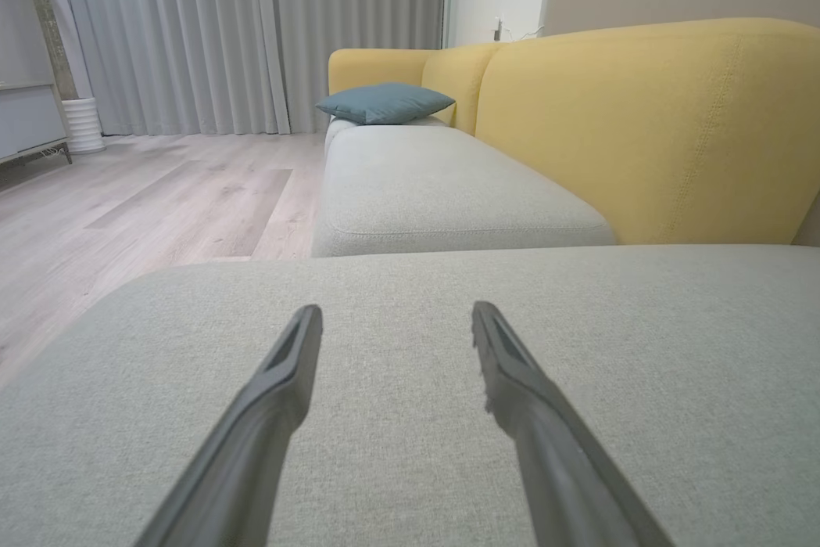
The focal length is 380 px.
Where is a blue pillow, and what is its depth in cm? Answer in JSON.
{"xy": [383, 102], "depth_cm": 162.4}
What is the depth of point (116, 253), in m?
1.308
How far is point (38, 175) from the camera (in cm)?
218.6
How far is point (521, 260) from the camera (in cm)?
46.2
